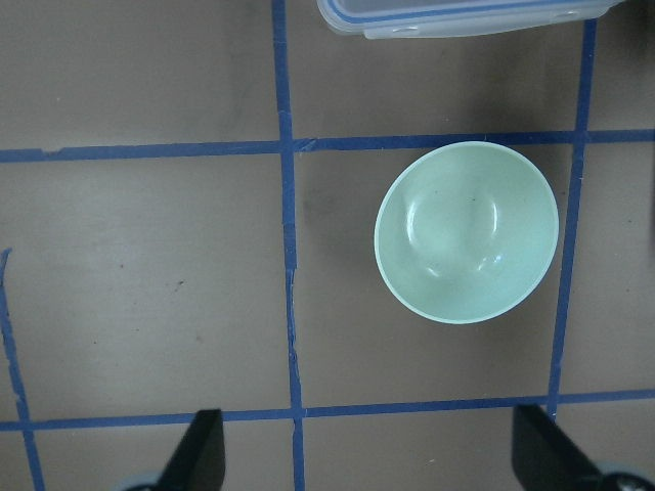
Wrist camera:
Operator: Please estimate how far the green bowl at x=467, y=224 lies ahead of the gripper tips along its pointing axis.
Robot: 246 millimeters
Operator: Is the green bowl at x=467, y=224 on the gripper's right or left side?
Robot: Right
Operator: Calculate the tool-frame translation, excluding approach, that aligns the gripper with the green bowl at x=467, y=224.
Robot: Right: 103 millimeters; up: 48 millimeters
